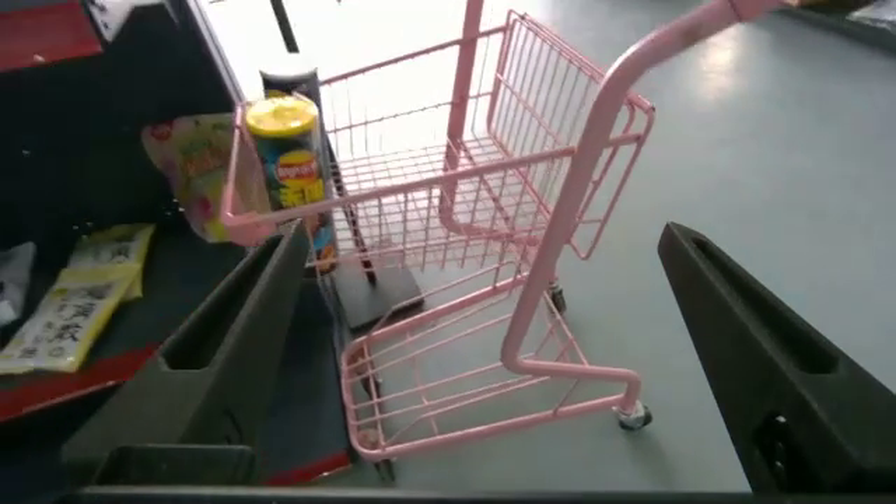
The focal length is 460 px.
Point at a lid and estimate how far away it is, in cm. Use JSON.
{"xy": [282, 116], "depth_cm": 43.1}
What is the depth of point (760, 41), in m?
2.289
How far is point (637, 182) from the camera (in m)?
1.603
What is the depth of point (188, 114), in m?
0.745
